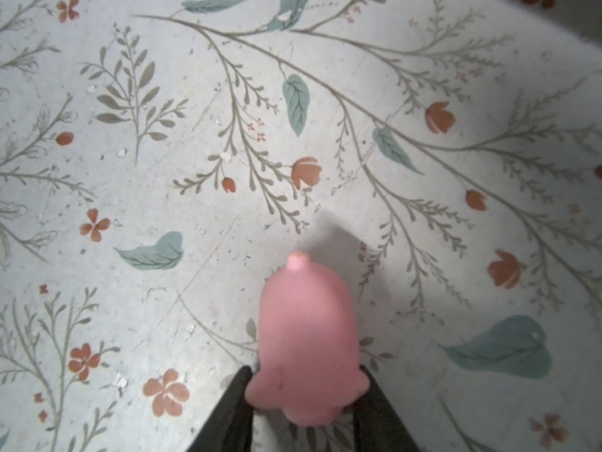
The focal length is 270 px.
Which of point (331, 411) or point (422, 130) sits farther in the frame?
point (422, 130)

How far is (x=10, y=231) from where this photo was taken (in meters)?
0.12

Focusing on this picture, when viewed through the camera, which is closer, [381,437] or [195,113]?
[381,437]

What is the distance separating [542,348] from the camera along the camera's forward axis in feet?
0.30

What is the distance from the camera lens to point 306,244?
103mm

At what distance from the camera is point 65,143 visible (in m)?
0.12

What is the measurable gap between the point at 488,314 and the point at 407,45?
98 mm

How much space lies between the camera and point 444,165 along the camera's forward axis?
10.0cm

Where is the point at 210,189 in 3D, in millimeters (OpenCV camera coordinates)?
(-36, -14, 109)

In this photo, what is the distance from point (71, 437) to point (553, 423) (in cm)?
17.2

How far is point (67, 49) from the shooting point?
121mm

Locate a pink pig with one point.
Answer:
[308,324]

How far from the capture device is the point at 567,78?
0.10 meters

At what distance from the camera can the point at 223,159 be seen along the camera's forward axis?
109mm

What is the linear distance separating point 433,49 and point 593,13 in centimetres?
5.7

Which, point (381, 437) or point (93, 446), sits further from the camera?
point (93, 446)

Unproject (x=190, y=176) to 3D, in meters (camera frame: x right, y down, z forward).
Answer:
(-0.044, -0.019, 0.110)

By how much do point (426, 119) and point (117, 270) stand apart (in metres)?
0.13
